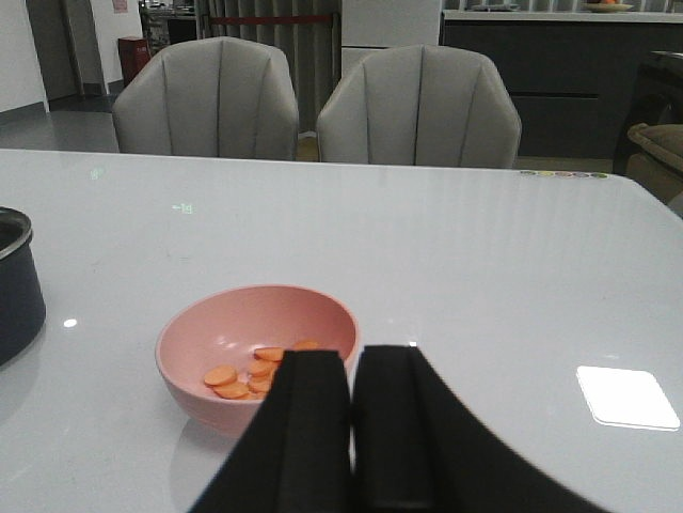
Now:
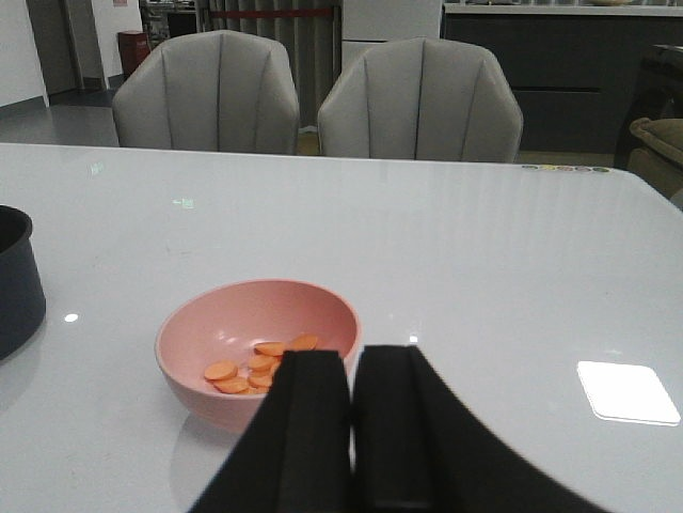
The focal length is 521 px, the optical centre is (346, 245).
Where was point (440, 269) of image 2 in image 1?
[439, 275]
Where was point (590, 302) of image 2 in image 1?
[589, 308]
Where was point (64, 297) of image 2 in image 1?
[64, 302]
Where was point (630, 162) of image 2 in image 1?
[628, 168]
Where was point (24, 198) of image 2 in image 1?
[24, 203]
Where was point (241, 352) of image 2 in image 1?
[241, 357]
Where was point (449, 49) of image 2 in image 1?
[448, 56]
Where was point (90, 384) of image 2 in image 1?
[89, 389]
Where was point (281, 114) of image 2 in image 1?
[280, 120]
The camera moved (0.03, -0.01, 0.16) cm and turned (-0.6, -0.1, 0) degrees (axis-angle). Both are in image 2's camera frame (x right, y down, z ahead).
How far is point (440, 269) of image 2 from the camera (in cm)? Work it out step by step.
Match in image 1: (439, 275)
Lens distortion: small
With the camera's turn undone = (439, 275) rotated by (0.6, 0.1, 0) degrees = (440, 270)
Disparity in y = 270 - 269 = 1 px, too small to triangulate
Estimated depth ≈ 55.0 cm
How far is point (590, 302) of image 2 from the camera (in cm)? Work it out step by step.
Match in image 1: (589, 308)
Lens distortion: small
With the camera's turn undone = (589, 308) rotated by (0.6, 0.1, 0) degrees = (590, 303)
Disparity in y = 303 - 302 = 1 px, too small to triangulate
Estimated depth ≈ 49.4 cm
